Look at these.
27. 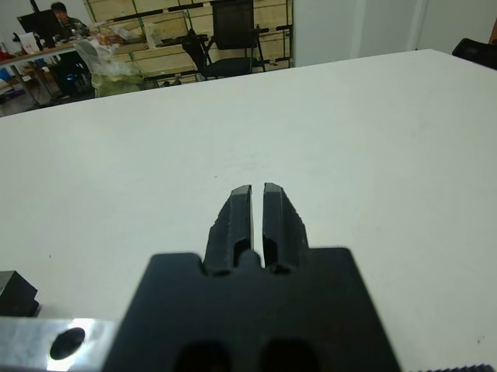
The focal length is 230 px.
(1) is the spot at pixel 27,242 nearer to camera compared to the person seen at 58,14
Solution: Yes.
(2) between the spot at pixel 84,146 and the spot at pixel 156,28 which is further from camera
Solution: As for the spot at pixel 84,146 and the spot at pixel 156,28, the farther away is the spot at pixel 156,28.
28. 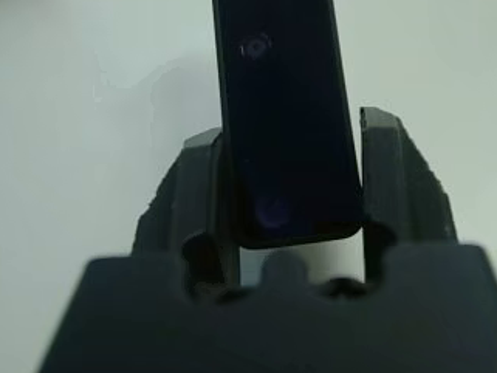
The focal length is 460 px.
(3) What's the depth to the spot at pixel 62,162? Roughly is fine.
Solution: The range from the camera to the spot at pixel 62,162 is 15cm.
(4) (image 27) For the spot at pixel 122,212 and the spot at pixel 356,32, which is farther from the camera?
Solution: Of the spot at pixel 122,212 and the spot at pixel 356,32, the one sitting further away is the spot at pixel 356,32.
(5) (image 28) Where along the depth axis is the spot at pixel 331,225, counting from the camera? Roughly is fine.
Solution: Along the camera's viewing axis, the spot at pixel 331,225 is 10cm out.
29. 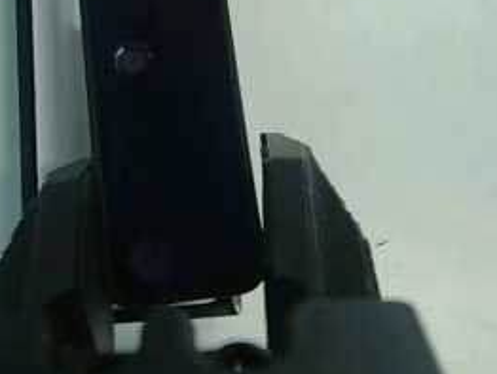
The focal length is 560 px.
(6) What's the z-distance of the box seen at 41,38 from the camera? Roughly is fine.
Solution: The range from the camera to the box seen at 41,38 is 14cm.
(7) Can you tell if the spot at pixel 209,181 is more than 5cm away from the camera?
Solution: Yes.
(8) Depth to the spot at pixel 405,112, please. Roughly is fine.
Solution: The camera is separated from the spot at pixel 405,112 by 16cm.
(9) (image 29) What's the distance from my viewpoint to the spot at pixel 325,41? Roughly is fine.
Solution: The depth of the spot at pixel 325,41 is 17cm.
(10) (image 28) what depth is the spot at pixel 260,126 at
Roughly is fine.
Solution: The camera is separated from the spot at pixel 260,126 by 10cm.
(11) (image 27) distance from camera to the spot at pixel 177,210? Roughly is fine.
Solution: The estimated depth of the spot at pixel 177,210 from the camera is 21cm.
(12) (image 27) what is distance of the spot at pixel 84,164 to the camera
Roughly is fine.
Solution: The distance from the camera to the spot at pixel 84,164 is 29cm.
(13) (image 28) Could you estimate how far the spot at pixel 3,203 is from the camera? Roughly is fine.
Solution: By my estimate, the spot at pixel 3,203 is 14cm from the camera.
